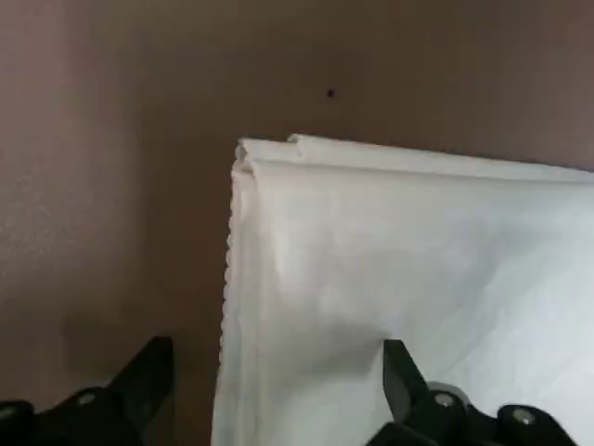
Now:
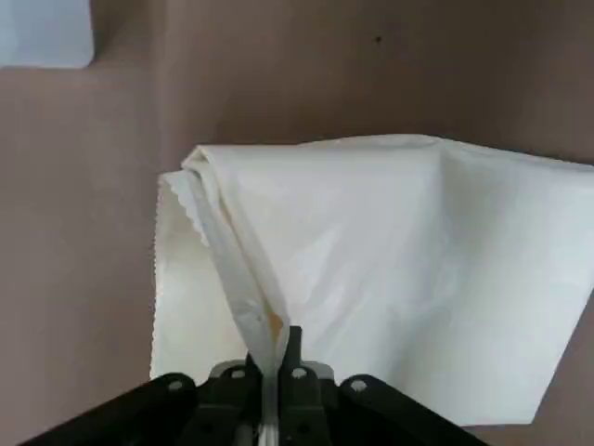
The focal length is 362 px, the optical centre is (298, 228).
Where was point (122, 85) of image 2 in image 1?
out of view
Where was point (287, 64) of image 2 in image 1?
[190, 138]
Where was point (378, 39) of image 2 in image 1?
[330, 93]
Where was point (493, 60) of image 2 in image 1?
[480, 109]
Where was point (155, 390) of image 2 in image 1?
on the gripper
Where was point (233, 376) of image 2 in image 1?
on the gripper
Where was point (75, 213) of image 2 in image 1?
out of view
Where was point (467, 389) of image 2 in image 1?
out of view
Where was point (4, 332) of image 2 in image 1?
out of view
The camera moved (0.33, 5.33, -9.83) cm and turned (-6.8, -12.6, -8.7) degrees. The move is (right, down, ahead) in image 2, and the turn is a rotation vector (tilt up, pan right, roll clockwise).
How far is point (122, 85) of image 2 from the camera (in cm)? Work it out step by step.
Match in image 1: out of view, so can't triangulate
Estimated depth ~ 22.8 cm
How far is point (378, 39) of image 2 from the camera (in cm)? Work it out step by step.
Match in image 1: (330, 93)
Lens distortion: small
With the camera's turn undone = (330, 93) rotated by (6.8, 12.6, 8.7) degrees = (443, 46)
Parallax in x = 443 - 378 = 65 px
Pixels from centre = 443 - 298 = 145 px
Depth = (focal length * move right - pixels from centre * move ahead) / parallax = (362 * 0.33 - 145 * (-9.83)) / 65 = (119.46 - (-1425.35)) / 65 = 1544.81 / 65 = 23.8 cm
